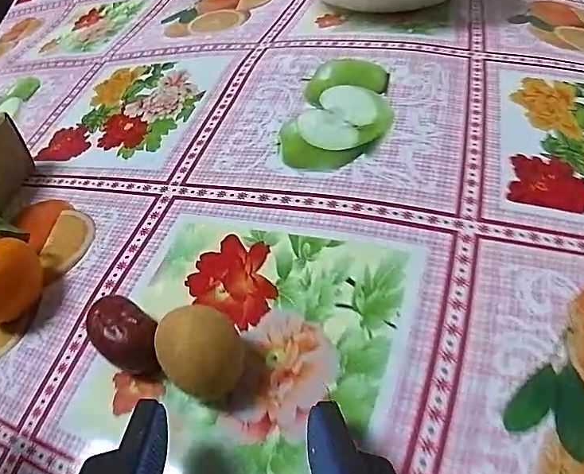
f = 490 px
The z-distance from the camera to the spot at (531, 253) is fifteen centimetres.
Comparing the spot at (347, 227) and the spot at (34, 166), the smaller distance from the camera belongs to the spot at (347, 227).
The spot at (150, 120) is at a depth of twenty-five centimetres.
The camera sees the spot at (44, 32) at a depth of thirty-nine centimetres.
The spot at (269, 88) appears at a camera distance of twenty-four centimetres.
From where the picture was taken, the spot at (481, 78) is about twenty-two centimetres away.
